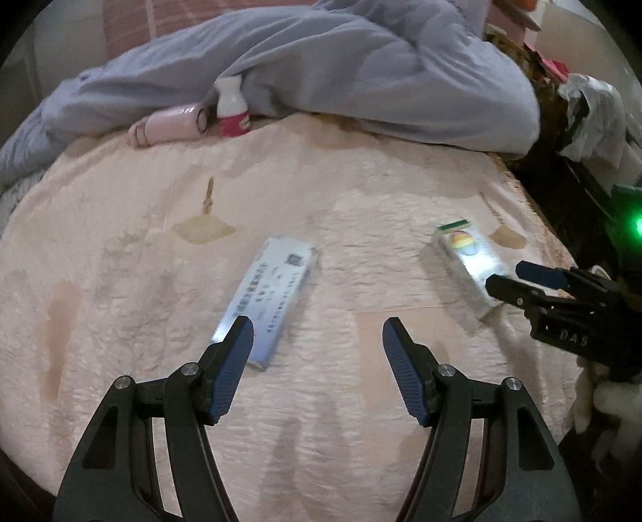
Guess how far the point at (325, 257) is from the lens.

About 242 mm

Which of the point at (234, 453) and the point at (407, 303) is the camera farther from?

The point at (407, 303)

Distance between the point at (427, 310) and the point at (325, 257) please

About 111 mm

